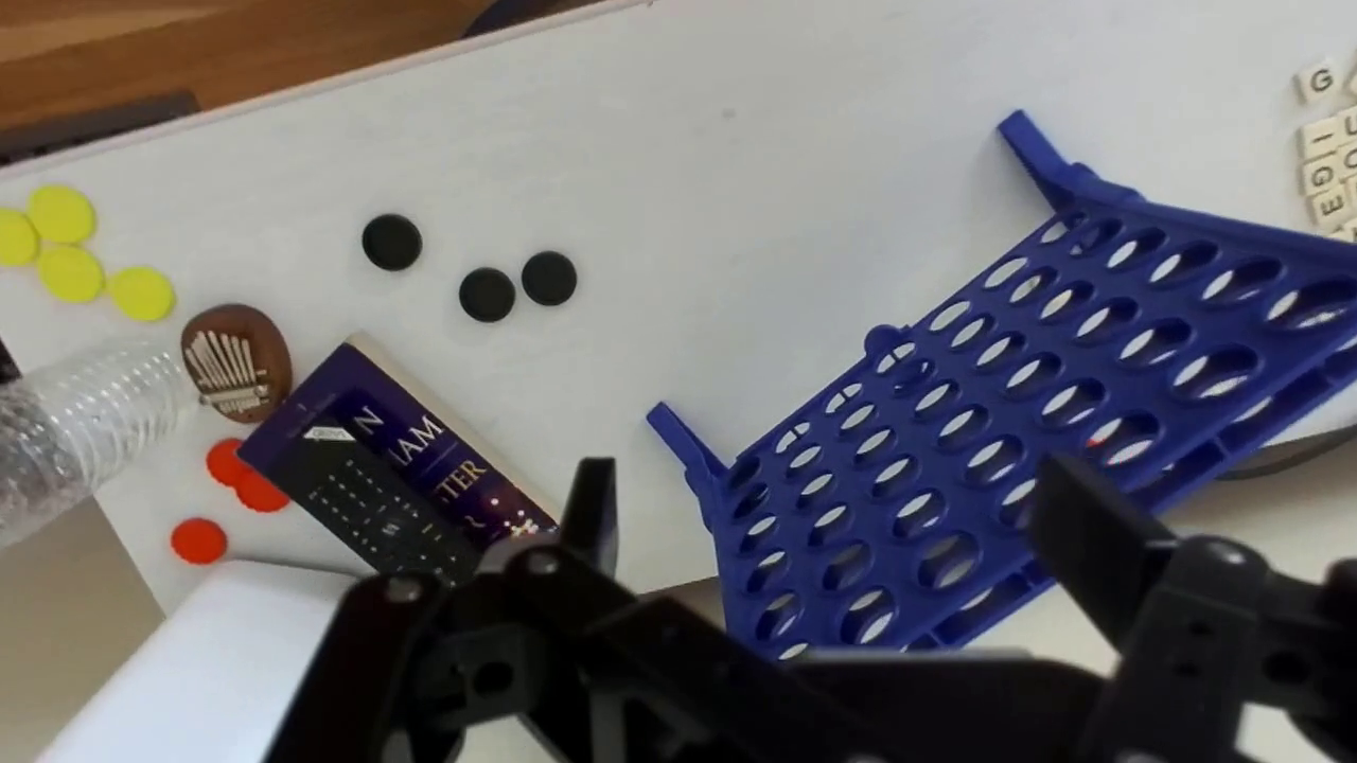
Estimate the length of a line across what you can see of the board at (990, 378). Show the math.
True size ≈ 25.7 cm
Endpoints: (717, 563), (1228, 219)
Size in pixels = √((1228 − 717)² + (563 − 219)²) = 616 px
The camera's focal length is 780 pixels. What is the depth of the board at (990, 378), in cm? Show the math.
Depth = focal length × true size ÷ size in pixels = 780 × 25.7 ÷ 616 = 32.5 cm
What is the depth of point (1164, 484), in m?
0.241
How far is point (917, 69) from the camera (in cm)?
42.5
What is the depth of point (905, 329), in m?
0.421
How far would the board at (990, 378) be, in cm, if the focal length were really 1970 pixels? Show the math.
Depth = focal length × true size ÷ size in pixels = 1970 × 25.7 ÷ 616 = 82.2 cm
